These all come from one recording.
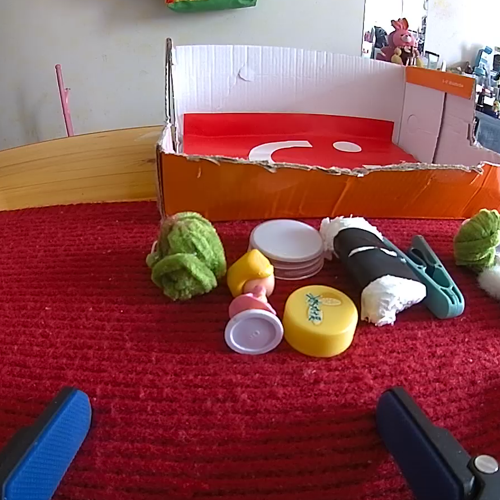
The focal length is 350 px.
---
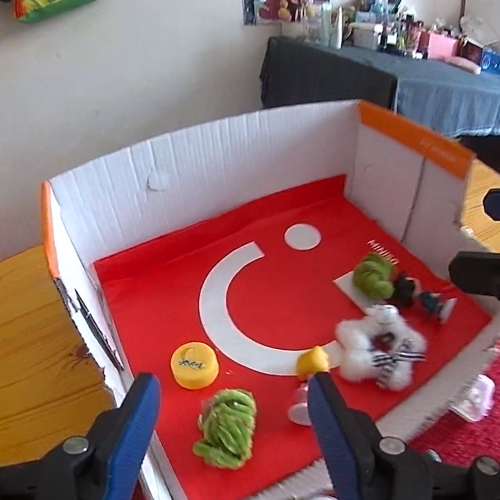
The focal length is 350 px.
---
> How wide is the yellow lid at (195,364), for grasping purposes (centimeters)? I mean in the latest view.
Approx. 3.0 centimeters.
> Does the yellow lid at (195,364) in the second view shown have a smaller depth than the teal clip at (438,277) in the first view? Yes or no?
No.
